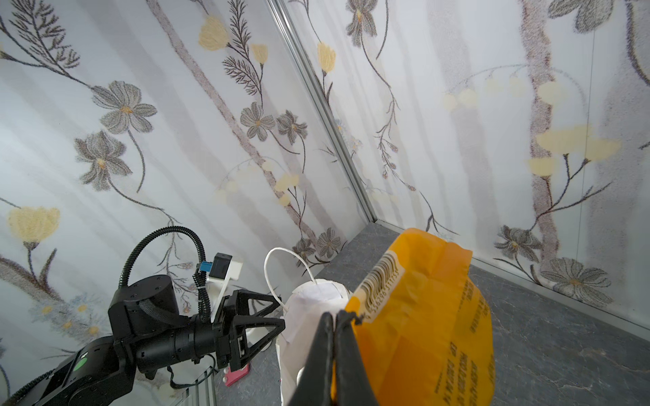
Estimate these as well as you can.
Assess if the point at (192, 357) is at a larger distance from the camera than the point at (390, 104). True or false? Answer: False.
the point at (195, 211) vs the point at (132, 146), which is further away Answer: The point at (195, 211).
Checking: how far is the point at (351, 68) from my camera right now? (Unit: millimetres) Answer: 589 millimetres.
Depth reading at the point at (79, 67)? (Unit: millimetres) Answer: 473 millimetres.
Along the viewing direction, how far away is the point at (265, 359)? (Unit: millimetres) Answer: 659 millimetres.
